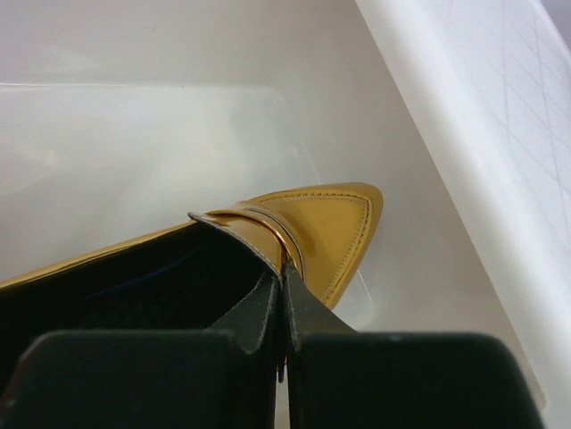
Tell me if point (124,20) is beyond 400 mm from the camera.
(a) Yes
(b) No
=> (b) No
Nearer to camera: point (453,91), or point (47,365)?
(a) point (47,365)
(b) point (453,91)
=> (a) point (47,365)
What depth does the camera see point (89,152) at?
(a) 153 mm
(b) 413 mm
(c) 251 mm
(d) 680 mm
=> (c) 251 mm
Depth reading at point (273,243)?
(a) 149 mm
(b) 243 mm
(c) 398 mm
=> (a) 149 mm
Find the distance between point (47,365) and point (124,20).
(a) 158 mm
(b) 257 mm
(c) 416 mm
(d) 98 mm
=> (b) 257 mm
Which one is farther, camera-wise: point (480,76) or point (525,109)?
(a) point (480,76)
(b) point (525,109)
=> (b) point (525,109)
